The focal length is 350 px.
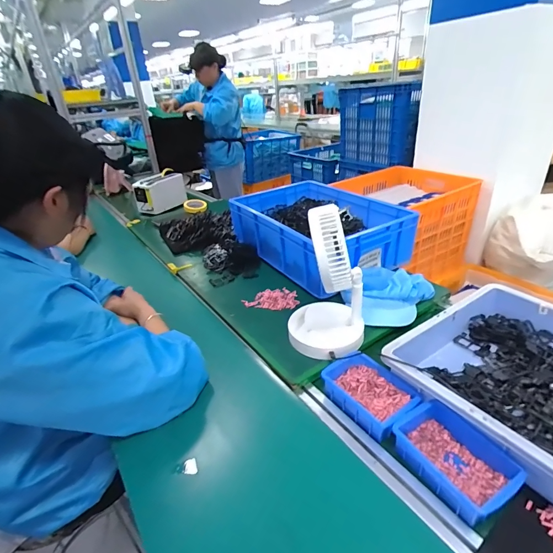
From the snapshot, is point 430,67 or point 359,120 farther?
point 359,120

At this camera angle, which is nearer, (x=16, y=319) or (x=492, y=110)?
(x=16, y=319)

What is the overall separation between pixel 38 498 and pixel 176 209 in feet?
4.062

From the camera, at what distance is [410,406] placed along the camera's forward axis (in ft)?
1.787

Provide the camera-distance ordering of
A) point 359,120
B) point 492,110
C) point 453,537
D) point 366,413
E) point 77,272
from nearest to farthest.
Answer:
point 453,537 → point 366,413 → point 77,272 → point 492,110 → point 359,120

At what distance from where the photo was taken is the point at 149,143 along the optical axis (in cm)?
203.3

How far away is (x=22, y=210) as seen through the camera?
0.489m

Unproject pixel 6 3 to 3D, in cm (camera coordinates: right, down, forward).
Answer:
(-93.9, -95.0, 121.2)

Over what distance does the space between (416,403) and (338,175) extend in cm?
185.6

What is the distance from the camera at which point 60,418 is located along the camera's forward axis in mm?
512

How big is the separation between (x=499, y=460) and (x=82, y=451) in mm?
653

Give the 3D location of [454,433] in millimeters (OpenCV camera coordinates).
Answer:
(274, 242, 536)

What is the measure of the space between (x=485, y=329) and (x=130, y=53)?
1.780 meters

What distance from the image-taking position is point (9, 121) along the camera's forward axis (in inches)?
14.86

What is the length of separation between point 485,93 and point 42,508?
1.804 meters

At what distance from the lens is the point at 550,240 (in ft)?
4.378

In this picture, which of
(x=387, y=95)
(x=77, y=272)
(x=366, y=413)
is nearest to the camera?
(x=366, y=413)

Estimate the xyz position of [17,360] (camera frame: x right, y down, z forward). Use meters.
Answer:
(-0.332, 0.108, 0.446)

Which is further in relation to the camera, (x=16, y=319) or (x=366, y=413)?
(x=366, y=413)

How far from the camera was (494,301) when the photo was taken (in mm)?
763

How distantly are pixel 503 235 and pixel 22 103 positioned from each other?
5.494 feet

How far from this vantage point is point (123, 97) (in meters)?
1.812

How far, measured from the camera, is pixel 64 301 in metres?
0.483
